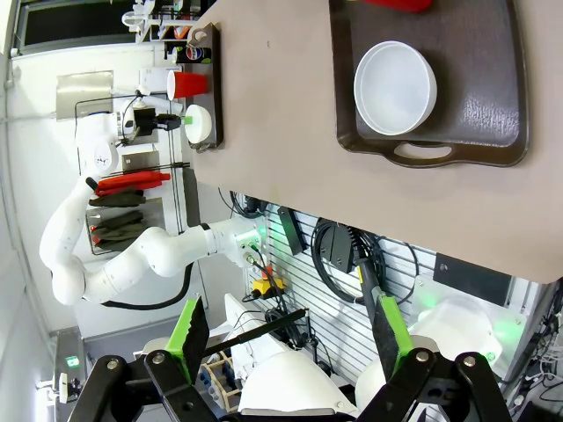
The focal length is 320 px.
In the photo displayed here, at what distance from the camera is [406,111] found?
1.241 feet

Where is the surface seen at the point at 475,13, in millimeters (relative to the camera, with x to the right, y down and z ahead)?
(214, -231, 262)

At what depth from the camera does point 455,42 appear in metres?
0.297

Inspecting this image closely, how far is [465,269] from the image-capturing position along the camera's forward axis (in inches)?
18.91

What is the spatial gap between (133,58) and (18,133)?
1.709 meters

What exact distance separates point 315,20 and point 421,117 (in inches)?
12.10

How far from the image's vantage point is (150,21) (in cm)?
201.7

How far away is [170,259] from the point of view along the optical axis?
0.932 m

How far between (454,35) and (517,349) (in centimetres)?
48.5

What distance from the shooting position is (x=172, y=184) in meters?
4.106

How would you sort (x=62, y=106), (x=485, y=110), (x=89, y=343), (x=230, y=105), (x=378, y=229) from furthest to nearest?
1. (x=89, y=343)
2. (x=62, y=106)
3. (x=230, y=105)
4. (x=378, y=229)
5. (x=485, y=110)

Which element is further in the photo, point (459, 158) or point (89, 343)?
point (89, 343)

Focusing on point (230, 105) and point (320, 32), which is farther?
point (230, 105)

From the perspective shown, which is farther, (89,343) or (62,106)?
(89,343)

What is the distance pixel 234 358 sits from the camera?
1418mm

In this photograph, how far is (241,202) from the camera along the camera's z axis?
1.128 metres

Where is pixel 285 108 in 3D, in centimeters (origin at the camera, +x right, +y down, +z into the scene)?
(-0.1, -21.9, 61.4)

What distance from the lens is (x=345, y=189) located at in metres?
0.518

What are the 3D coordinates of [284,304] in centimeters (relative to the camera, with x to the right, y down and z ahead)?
(-0.4, 28.4, 102.1)

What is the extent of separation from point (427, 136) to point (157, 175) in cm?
399.9

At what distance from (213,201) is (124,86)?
1.843 meters

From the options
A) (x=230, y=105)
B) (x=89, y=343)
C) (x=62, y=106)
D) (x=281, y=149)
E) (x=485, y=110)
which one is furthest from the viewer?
(x=89, y=343)

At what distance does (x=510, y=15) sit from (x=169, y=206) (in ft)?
14.277
